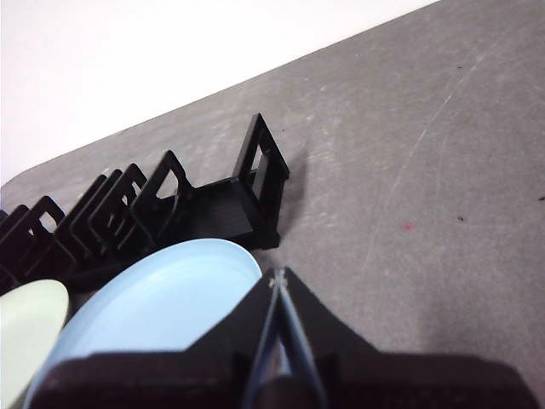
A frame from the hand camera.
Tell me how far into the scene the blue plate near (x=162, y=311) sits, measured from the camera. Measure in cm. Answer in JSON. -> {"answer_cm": 32.8}
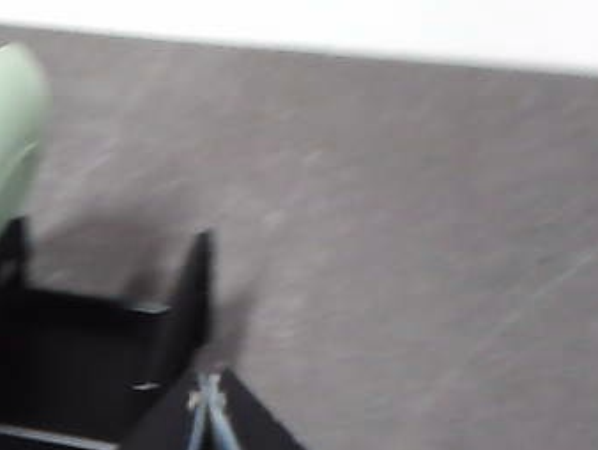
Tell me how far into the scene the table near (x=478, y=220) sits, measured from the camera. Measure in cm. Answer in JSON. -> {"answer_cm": 59.3}
